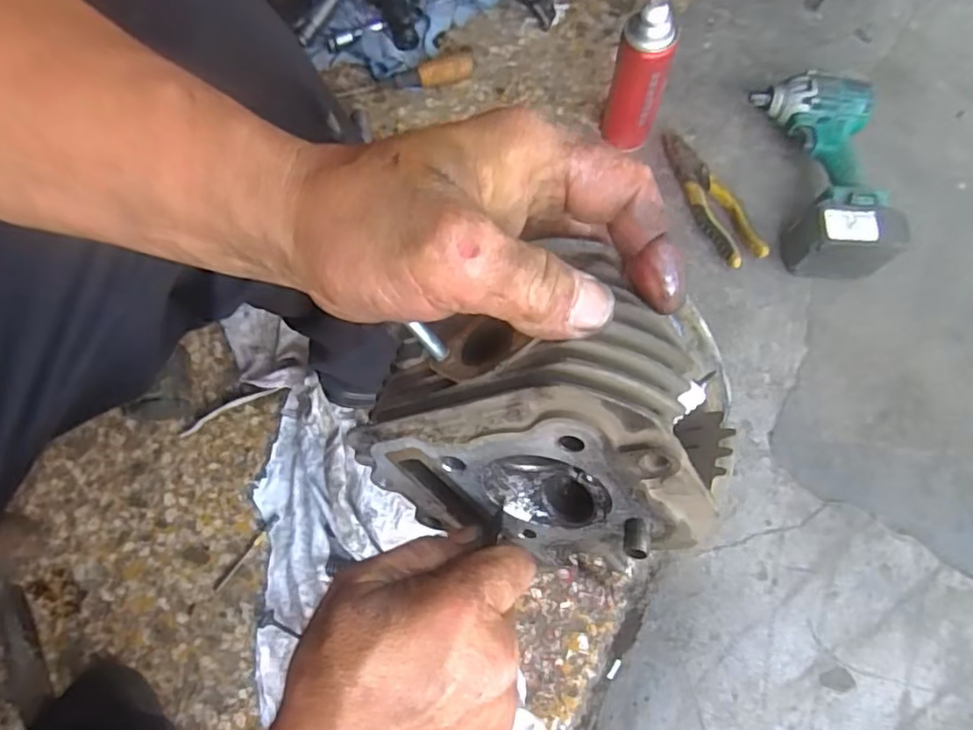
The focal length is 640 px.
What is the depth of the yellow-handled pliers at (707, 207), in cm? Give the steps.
Edges: (675, 133), (757, 259)
True size across the line of sight ~ 17.9 cm
Apparent size = sqrt((757 - 675)**2 + (259 - 133)**2) = 150 px
Depth = focal length * true size / apparent size = 640 * 17.9 / 150 = 76.4 cm
